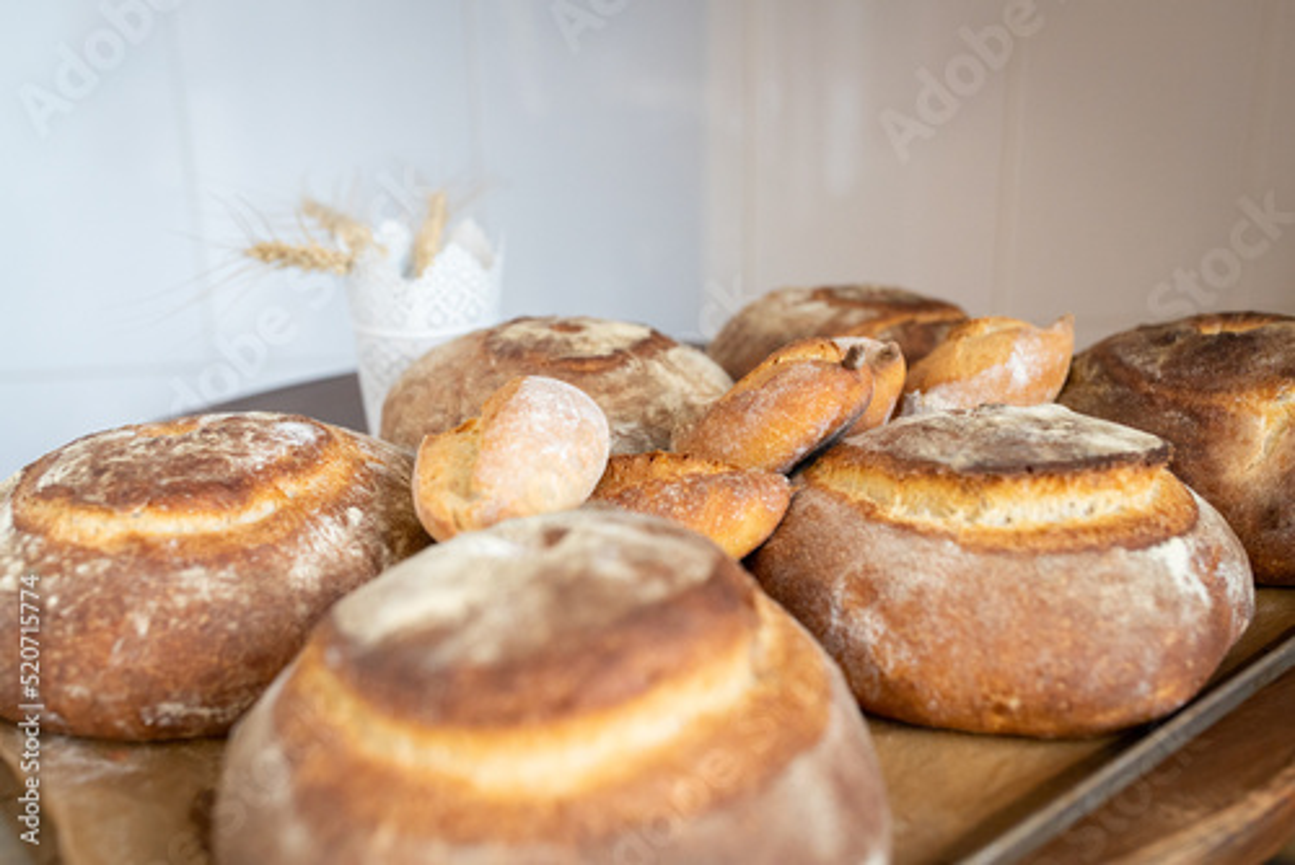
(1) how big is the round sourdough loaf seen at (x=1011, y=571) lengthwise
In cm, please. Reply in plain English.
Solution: 23.5 cm or so.
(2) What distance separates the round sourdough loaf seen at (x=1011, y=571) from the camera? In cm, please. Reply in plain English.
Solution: Somewhere near 63.5 cm.
